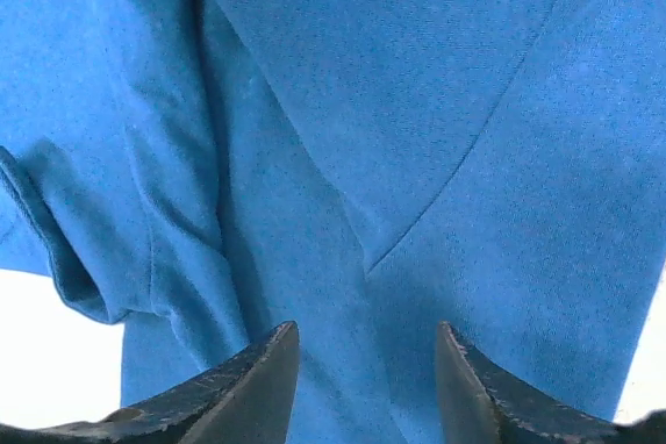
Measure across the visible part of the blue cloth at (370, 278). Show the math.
Real size ~ 23.9 cm
Edges: (52, 278), (658, 278)
Size in pixels = 658 - 52 = 606 px
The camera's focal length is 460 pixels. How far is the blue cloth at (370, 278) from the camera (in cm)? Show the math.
Depth = focal length * real size / size in pixels = 460 * 23.9 / 606 = 18.1 cm
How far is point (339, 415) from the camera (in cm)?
19.9
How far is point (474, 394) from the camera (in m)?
0.087
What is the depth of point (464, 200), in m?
0.169
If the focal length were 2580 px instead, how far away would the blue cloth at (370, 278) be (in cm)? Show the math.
Depth = focal length * real size / size in pixels = 2580 * 23.9 / 606 = 101.8 cm
